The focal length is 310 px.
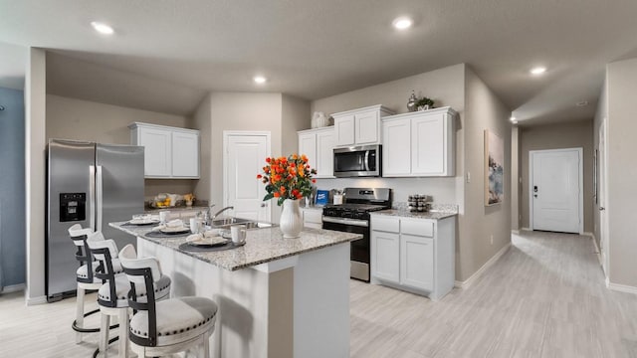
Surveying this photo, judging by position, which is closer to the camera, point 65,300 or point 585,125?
point 65,300

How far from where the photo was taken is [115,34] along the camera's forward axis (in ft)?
9.92

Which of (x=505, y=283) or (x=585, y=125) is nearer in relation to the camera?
(x=505, y=283)

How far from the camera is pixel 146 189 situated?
16.2ft

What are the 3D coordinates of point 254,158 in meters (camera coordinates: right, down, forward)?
(-1.03, -0.33, 5.00)

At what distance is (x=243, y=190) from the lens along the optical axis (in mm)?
4965

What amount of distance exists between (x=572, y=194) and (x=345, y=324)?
7.83 m

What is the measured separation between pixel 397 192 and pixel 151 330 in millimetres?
3482

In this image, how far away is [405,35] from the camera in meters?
3.04

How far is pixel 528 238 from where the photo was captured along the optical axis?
6969 millimetres

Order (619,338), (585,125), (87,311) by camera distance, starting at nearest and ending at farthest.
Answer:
1. (619,338)
2. (87,311)
3. (585,125)

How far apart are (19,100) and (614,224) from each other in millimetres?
7390

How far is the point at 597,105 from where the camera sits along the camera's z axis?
212 inches

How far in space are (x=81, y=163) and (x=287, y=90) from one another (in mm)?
2879

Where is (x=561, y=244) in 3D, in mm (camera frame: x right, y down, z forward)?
(4928, 1320, 6301)

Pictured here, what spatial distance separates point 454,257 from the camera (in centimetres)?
377

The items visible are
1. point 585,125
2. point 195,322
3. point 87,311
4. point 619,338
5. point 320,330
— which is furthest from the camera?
point 585,125

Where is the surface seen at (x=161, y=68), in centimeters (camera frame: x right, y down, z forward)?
(-200, -142, 398)

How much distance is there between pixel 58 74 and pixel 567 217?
10.1m

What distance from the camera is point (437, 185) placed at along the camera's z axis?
399 cm

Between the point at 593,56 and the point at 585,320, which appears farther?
the point at 593,56

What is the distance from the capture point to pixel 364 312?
3076 mm

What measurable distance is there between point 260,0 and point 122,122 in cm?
354
